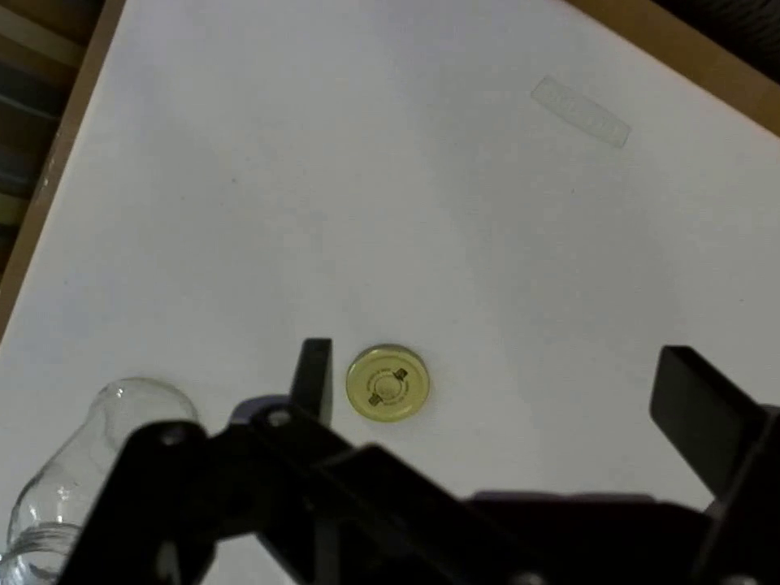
What are the camera-frame x, y, z coordinates of the jar, in inches? The axes are x right, y down, z forward.
Answer:
(-7.2, 4.1, 13.3)
Write the position of the lid relative to the camera as x, y, z, in inches, using the axes x right, y down, z forward.
Answer:
(0.0, 2.7, 18.2)
